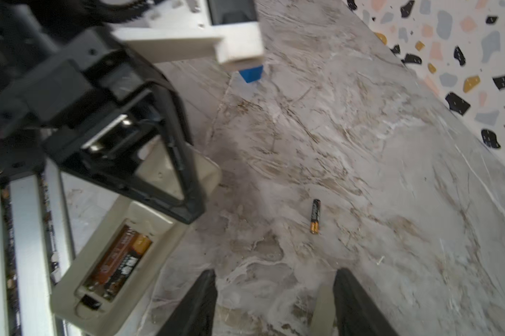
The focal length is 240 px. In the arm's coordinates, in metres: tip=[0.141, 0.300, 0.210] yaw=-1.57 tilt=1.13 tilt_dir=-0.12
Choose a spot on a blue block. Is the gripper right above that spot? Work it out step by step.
Blue block: pixel (251, 76)
Spot straight below the gripper: (227, 317)
Gap right in the image ≈ 0.004 m
Gap up in the image ≈ 0.329 m
Image right, in the arm's axes = (cos(yaw), sin(yaw)) = (cos(-1.57), sin(-1.57)) = (0.001, -1.000)
Image up, in the arm's axes = (-sin(yaw), cos(yaw)) = (1.000, 0.001)
Move = gap right × image right + gap up × image up = 0.004 × (0.001, -1.000) + 0.329 × (1.000, 0.001) = (0.329, -0.004) m
Goal = tip + move = (0.141, 0.300) + (0.329, -0.004) = (0.470, 0.296) m
Length of the move = √(0.329² + (-0.004)²) = 0.329 m
Lined up (within 0.02 m)? 0.329 ≥ 0.02, so no
